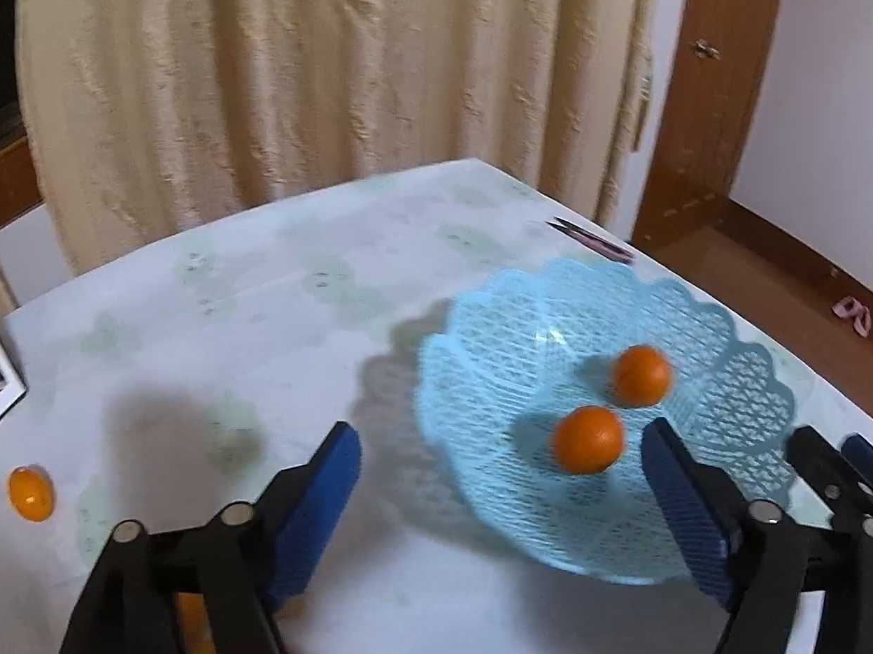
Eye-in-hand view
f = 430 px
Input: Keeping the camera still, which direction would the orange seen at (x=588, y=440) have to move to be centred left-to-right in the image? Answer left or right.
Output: Left.
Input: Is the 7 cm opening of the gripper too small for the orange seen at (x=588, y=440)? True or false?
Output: False.
